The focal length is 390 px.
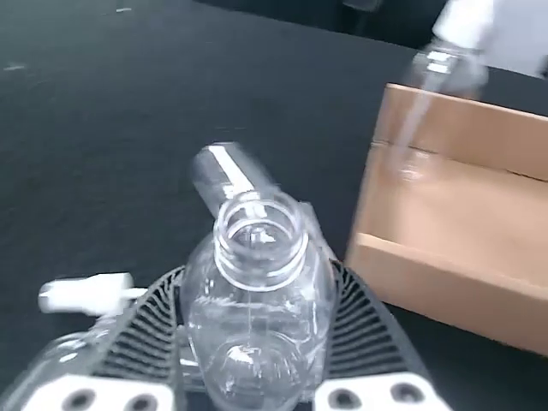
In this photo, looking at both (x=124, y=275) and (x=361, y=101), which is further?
(x=361, y=101)

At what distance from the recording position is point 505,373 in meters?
0.21

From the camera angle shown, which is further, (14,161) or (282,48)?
(282,48)

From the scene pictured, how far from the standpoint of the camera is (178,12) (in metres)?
0.40

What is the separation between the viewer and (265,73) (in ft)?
1.14

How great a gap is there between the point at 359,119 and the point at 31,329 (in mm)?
266

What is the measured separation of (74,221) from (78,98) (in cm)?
12.0

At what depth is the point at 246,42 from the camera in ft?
1.22

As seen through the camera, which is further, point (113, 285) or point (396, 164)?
point (396, 164)

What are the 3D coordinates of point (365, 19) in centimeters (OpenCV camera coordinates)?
(17.3, -32.6, 70.2)

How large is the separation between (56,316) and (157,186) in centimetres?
10.1

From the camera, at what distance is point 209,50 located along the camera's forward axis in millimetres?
363

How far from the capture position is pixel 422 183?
0.28 m

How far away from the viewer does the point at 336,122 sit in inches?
12.39

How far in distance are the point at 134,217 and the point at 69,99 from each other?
134 millimetres

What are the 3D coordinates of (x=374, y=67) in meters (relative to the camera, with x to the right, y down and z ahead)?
(0.097, -0.122, 0.356)

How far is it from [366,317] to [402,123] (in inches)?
7.94

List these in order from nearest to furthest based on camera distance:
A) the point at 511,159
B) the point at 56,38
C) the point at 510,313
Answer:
the point at 510,313 < the point at 511,159 < the point at 56,38

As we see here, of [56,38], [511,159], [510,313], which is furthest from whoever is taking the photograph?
[56,38]

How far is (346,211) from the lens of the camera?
10.39 inches

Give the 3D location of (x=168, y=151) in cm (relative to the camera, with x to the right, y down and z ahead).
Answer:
(-7.6, -3.7, 29.2)

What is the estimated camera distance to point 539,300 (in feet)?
0.58

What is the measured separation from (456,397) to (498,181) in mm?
158
